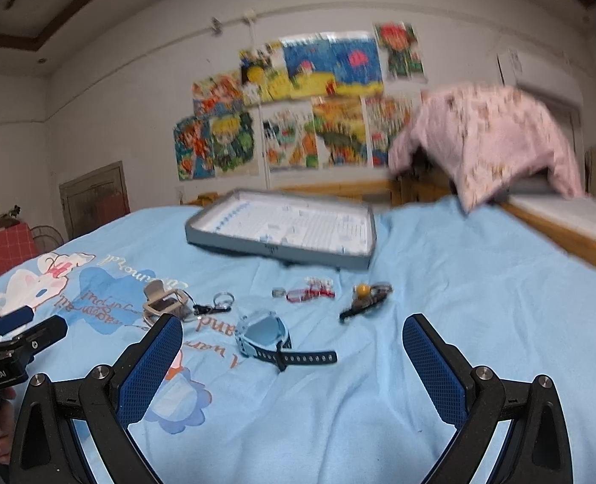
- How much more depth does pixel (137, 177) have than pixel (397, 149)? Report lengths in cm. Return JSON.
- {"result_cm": 36.7}
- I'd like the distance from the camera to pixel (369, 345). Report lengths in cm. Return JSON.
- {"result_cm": 22.3}
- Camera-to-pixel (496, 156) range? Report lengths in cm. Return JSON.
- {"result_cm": 45.1}
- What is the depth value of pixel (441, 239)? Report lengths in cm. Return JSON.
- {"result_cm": 40.7}
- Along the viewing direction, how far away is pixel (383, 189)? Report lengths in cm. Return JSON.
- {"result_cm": 125.9}
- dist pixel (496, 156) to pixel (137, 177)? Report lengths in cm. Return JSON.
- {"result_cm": 183.3}
